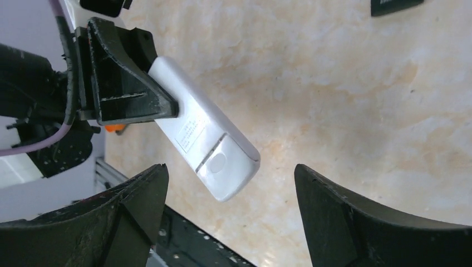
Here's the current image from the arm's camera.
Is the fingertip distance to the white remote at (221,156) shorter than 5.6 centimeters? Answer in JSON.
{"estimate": true}
